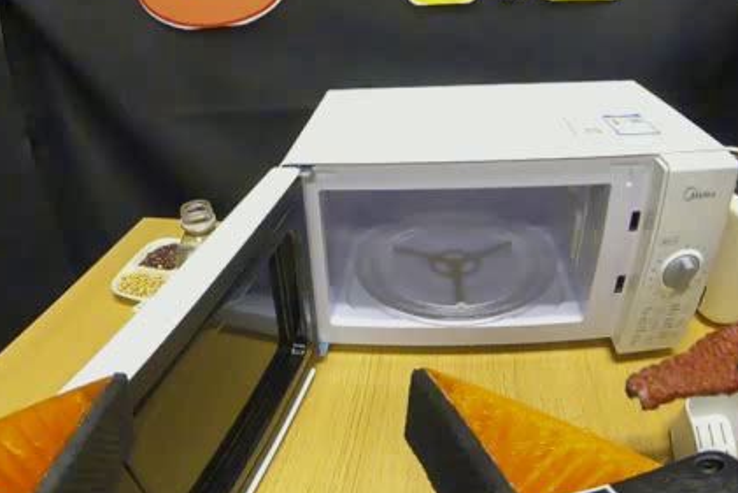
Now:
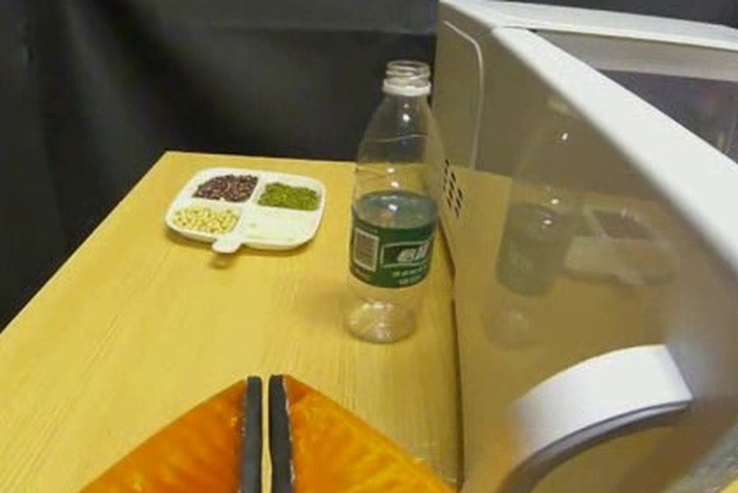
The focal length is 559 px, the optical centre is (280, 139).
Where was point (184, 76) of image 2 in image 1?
[154, 157]
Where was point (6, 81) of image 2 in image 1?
[15, 165]
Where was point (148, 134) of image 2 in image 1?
[138, 201]
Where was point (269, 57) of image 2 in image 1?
[218, 134]
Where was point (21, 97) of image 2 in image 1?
[31, 175]
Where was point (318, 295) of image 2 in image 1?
hidden
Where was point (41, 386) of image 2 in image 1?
[4, 402]
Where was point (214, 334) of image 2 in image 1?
hidden
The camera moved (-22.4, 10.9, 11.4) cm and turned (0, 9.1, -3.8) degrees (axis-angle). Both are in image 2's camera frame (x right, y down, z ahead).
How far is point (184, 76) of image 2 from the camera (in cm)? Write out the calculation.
In image 1: (154, 157)
Lens distortion: too large to triangulate
Estimated depth ≈ 77.1 cm
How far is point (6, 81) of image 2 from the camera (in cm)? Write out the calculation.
In image 1: (15, 165)
Lens distortion: too large to triangulate
Estimated depth ≈ 71.1 cm
